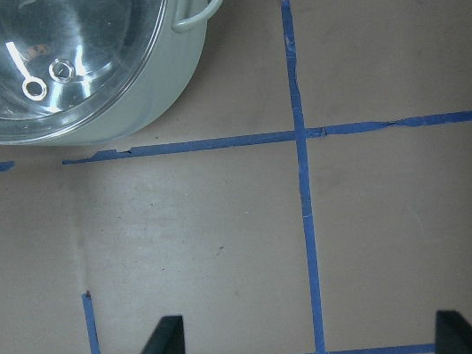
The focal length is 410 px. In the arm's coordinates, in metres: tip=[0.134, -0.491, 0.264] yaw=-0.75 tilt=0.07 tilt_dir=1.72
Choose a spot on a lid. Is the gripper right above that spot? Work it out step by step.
Lid: pixel (76, 21)
Spot straight below the gripper: (303, 215)
Error right in the image ~ -0.194 m
Error up in the image ~ 0.182 m
Image right, in the arm's axes = (cos(yaw), sin(yaw)) = (cos(-0.75), sin(-0.75)) = (0.732, -0.682)
Image up, in the arm's axes = (-sin(yaw), cos(yaw)) = (0.682, 0.732)
Move = error right * image right + error up * image up = -0.194 * (0.732, -0.682) + 0.182 * (0.682, 0.732) = (-0.018, 0.266) m
Goal = tip + move = (0.134, -0.491) + (-0.018, 0.266) = (0.116, -0.225) m
Distance to move = sqrt((-0.018)**2 + 0.266**2) = 0.267 m
Lined up (within 0.02 m)? 0.267 >= 0.02, so no
